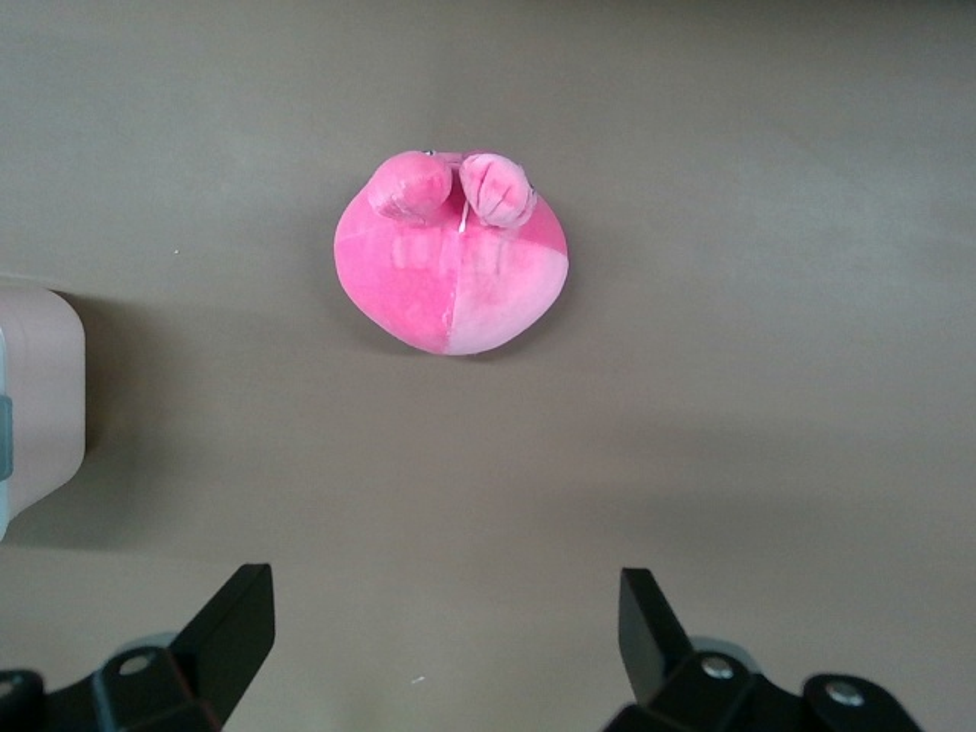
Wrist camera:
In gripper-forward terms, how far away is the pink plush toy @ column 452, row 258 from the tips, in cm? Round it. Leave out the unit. 27
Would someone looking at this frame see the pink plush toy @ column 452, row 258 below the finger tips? no
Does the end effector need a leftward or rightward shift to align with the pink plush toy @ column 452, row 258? left
